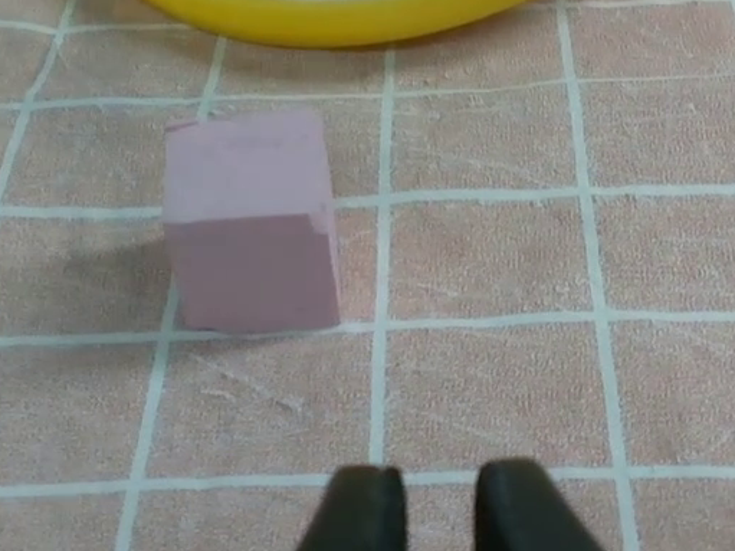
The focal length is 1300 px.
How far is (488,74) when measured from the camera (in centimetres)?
35.1

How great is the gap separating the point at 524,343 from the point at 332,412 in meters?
0.04

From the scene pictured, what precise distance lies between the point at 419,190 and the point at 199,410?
0.262ft

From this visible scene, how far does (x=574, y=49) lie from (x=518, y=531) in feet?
0.89

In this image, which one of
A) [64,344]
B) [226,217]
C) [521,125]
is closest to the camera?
[226,217]

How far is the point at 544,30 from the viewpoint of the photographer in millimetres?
362

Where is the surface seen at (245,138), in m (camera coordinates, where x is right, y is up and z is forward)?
(-0.027, 0.030, 0.285)

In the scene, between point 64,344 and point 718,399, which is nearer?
point 718,399

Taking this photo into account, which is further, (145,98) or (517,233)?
(145,98)

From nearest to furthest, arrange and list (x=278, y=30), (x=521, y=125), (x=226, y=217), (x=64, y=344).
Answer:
(x=226, y=217)
(x=64, y=344)
(x=521, y=125)
(x=278, y=30)

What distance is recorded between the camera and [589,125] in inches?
12.96

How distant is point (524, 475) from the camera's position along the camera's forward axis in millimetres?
112

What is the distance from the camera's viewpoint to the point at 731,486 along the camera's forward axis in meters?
0.25

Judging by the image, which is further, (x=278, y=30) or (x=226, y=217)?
(x=278, y=30)

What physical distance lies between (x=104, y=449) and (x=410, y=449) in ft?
0.21

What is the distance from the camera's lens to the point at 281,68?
0.36 meters

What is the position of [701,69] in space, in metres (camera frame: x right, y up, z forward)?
(0.088, 0.055, 0.343)

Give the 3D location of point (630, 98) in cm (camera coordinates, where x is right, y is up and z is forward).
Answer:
(6.8, 4.6, 33.4)

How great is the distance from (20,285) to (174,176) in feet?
0.19

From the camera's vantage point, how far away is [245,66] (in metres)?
0.36

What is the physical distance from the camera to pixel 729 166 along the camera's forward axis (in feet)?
1.04

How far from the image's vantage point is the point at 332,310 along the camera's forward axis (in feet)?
0.94
